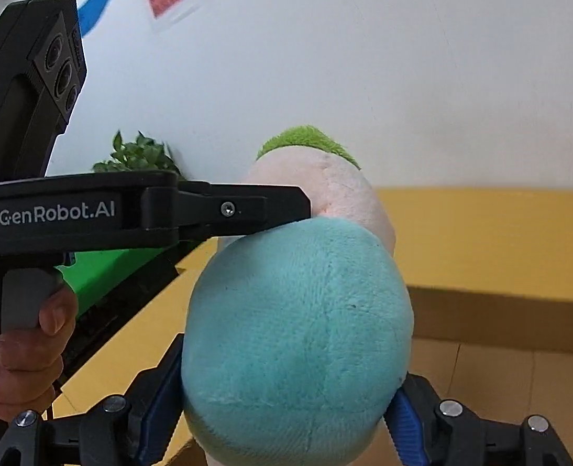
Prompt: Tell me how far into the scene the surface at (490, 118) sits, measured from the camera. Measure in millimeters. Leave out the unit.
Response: 565

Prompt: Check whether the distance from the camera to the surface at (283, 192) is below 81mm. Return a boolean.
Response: false

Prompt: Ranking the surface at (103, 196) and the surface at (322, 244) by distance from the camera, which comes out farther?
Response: surface at (322, 244)

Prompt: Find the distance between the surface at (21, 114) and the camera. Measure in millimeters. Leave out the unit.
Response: 79

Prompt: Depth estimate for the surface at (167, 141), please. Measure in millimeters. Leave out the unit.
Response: 1098

